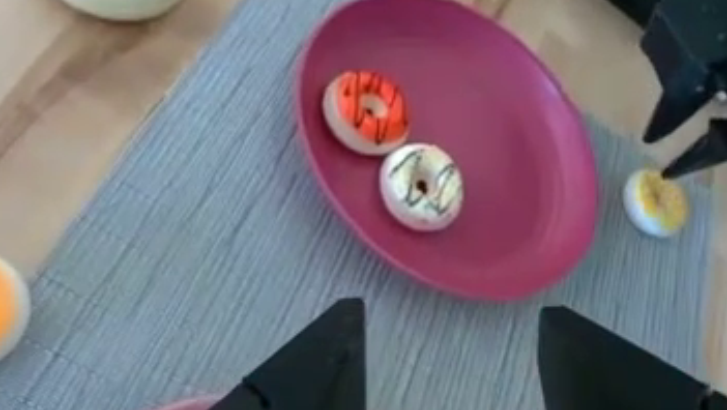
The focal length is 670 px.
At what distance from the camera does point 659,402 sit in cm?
7.1

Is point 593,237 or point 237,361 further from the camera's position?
point 593,237

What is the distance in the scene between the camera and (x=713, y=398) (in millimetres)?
72

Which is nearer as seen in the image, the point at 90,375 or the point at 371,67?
the point at 90,375

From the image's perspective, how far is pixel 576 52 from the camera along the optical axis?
0.510m

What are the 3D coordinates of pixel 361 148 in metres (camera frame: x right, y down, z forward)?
(-0.001, -0.031, 0.365)

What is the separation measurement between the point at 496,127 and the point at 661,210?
0.443ft

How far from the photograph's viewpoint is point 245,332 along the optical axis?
312mm

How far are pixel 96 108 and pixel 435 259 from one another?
187 mm

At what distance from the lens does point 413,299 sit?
1.167 feet

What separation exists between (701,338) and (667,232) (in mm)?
75

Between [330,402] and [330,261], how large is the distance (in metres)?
0.274

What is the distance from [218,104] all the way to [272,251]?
8.5 centimetres

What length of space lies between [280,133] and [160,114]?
2.44 inches

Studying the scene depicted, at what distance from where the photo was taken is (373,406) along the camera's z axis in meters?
0.322

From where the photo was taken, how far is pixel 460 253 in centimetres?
37.3

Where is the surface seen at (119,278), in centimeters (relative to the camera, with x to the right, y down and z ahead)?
(-10.7, 3.2, 29.9)

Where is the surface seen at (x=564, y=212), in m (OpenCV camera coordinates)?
(0.126, 0.005, 0.413)

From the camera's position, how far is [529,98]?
1.448 feet

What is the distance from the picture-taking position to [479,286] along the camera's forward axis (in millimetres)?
359

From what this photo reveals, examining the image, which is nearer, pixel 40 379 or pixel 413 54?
pixel 40 379
